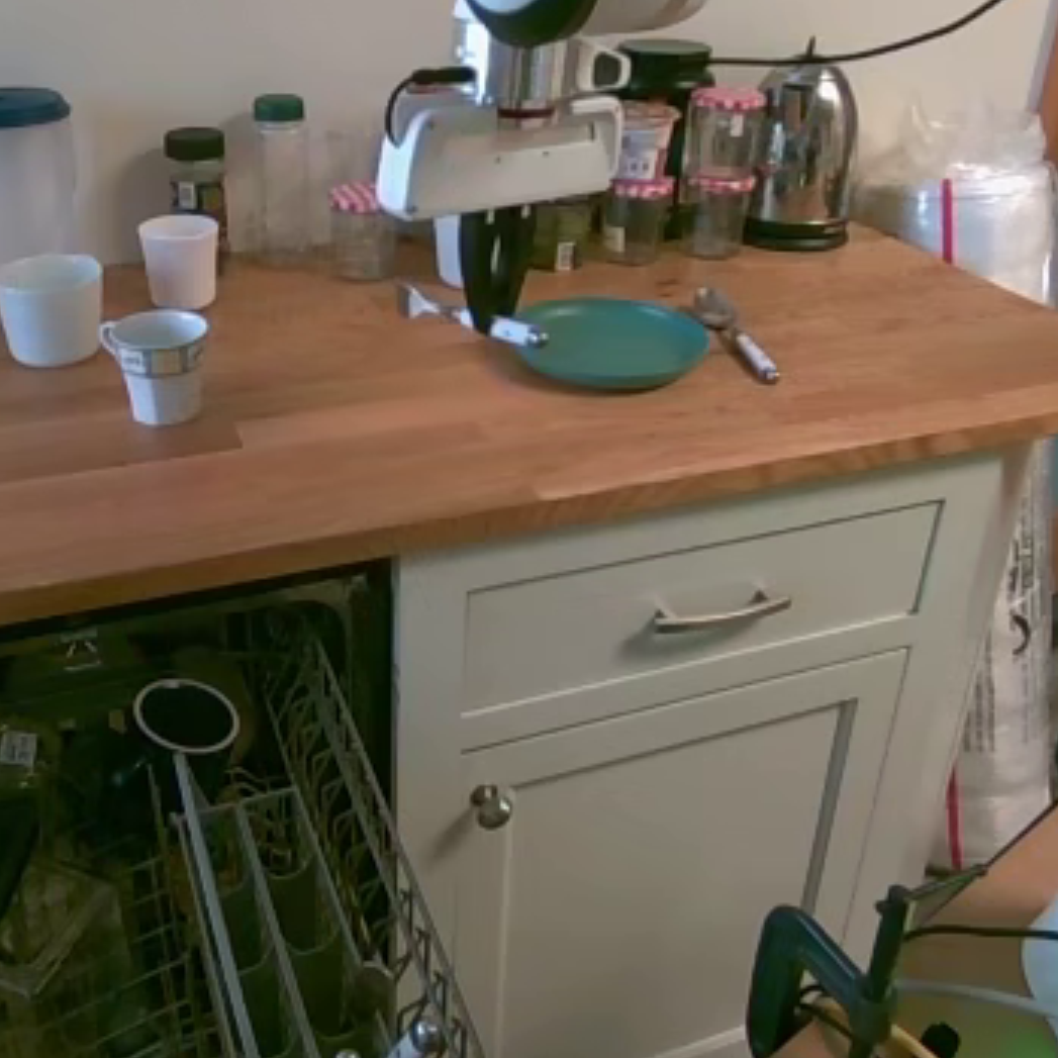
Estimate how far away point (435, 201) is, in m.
0.825
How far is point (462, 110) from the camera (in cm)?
81.0
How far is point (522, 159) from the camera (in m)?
0.855
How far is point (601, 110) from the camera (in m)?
0.872
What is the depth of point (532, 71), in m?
0.801
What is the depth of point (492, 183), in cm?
84.8
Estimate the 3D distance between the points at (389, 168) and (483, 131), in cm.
7.1
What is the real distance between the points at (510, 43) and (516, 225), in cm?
21.0
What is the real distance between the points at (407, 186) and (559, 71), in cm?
12.8
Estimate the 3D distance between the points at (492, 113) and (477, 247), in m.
0.100
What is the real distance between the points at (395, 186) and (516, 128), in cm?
10.2
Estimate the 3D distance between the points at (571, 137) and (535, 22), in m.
0.215
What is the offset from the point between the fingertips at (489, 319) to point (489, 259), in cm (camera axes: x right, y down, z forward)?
-0.4, -4.2, -3.7
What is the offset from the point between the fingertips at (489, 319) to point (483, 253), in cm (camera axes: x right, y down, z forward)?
-0.9, -4.6, -4.2
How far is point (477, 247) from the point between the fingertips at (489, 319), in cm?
6.7
